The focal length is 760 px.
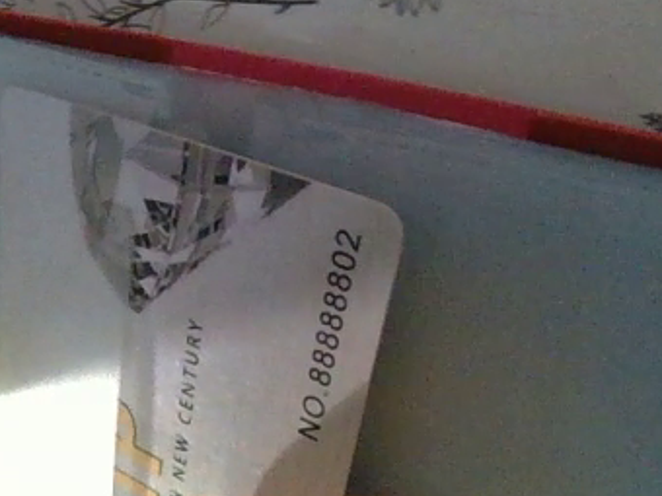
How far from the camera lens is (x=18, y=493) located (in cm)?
11.3

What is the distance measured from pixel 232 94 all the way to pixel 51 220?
0.030m

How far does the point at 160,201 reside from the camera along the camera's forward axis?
0.087 meters

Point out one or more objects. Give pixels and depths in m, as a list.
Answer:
- credit card (232, 310): 0.087 m

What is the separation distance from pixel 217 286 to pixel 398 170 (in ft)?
0.081

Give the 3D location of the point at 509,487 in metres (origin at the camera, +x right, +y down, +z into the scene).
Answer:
(0.019, 0.026, 0.083)

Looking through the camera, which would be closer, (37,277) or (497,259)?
(497,259)

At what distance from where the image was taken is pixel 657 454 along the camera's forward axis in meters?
0.076

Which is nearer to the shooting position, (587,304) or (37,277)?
(587,304)

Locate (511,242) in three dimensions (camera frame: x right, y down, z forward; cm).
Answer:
(1.8, -0.1, 7.7)

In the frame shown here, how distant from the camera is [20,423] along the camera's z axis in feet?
0.355

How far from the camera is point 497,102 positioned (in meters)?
0.082

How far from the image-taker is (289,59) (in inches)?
3.51

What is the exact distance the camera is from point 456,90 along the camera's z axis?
0.083m

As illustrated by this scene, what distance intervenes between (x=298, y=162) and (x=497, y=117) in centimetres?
2.2

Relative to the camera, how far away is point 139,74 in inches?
3.56
